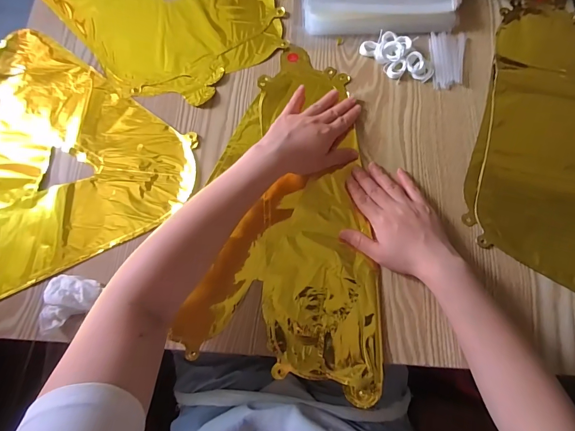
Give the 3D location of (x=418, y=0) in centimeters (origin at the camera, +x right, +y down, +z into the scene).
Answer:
(18.8, -30.6, 48.0)

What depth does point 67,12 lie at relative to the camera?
538mm

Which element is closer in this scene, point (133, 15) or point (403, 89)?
point (403, 89)

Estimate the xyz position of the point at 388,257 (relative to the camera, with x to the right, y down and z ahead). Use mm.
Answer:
(114, 47, 388)

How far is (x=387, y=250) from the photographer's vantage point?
1.272ft

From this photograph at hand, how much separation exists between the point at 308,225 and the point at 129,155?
257 millimetres

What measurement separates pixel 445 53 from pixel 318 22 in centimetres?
18.5

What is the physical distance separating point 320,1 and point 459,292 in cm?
43.4

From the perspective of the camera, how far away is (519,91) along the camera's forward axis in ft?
1.465

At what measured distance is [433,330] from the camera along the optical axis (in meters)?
0.393

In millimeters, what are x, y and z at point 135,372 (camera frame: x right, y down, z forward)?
(-121, 124, 288)

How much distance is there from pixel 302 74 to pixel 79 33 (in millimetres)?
341

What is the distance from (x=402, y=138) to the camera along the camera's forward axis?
0.451 metres

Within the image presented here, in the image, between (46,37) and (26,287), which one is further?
(46,37)

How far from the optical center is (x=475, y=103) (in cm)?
45.5

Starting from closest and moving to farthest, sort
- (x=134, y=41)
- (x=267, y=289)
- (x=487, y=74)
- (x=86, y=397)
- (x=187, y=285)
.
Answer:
1. (x=86, y=397)
2. (x=187, y=285)
3. (x=267, y=289)
4. (x=487, y=74)
5. (x=134, y=41)

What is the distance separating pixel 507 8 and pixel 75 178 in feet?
2.147

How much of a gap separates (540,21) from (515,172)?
0.250 m

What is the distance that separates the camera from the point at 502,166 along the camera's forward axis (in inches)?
16.89

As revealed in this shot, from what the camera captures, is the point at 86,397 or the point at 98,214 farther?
the point at 98,214

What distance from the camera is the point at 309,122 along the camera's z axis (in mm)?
421

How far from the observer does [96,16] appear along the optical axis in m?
0.531

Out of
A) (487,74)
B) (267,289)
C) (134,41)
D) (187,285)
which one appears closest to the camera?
(187,285)
